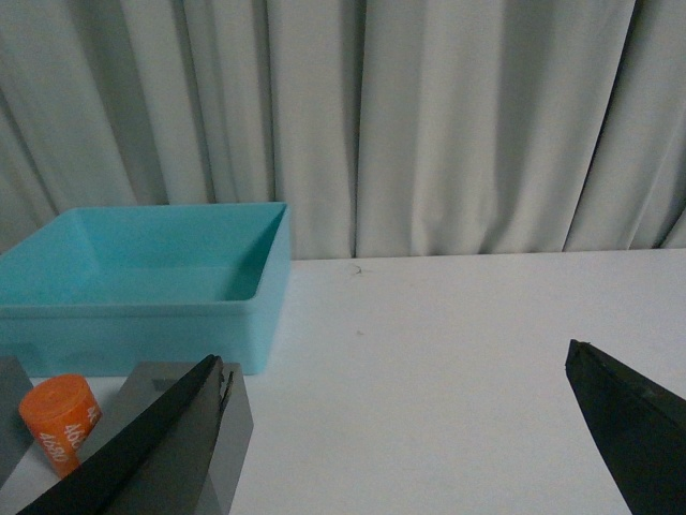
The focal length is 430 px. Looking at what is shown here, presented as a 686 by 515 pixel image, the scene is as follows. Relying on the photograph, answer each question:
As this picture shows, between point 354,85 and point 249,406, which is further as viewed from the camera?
point 354,85

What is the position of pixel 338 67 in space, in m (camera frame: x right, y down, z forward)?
(-0.007, -0.237, 0.515)

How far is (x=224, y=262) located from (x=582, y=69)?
52.9 centimetres

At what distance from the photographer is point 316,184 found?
1.932 ft

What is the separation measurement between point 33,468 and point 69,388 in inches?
3.88

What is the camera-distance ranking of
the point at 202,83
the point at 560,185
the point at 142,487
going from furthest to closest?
the point at 560,185
the point at 202,83
the point at 142,487

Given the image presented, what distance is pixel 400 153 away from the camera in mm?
556

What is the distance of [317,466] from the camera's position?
14.26 inches

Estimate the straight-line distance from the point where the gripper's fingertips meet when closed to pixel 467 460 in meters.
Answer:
0.315

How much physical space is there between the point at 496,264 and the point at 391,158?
0.226 metres

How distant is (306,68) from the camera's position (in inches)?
19.88

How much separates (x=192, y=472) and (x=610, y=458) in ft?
0.279

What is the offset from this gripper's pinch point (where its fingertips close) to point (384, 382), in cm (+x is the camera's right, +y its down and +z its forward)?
(3.4, 10.1, 34.1)

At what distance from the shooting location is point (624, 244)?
640mm

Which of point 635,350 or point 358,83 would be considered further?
point 358,83

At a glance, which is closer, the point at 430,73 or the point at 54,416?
the point at 54,416

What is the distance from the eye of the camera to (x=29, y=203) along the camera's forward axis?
0.600 m

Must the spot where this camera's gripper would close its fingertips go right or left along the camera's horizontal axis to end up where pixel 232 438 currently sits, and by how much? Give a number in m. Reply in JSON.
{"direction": "left", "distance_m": 0.097}

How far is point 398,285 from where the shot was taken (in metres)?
0.590

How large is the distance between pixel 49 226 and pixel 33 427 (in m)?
0.325

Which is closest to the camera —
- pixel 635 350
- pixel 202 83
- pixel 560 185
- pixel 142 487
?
pixel 142 487

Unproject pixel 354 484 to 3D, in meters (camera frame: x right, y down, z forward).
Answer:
(0.009, 0.181, 0.347)

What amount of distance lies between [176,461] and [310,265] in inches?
22.23

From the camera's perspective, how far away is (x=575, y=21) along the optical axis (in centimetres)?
47.2

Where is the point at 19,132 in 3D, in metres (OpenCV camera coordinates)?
(-0.419, -0.168, 0.547)

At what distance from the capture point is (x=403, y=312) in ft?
1.765

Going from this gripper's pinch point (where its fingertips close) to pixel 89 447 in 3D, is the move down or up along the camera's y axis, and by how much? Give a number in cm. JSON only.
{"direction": "down", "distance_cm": 10.7}
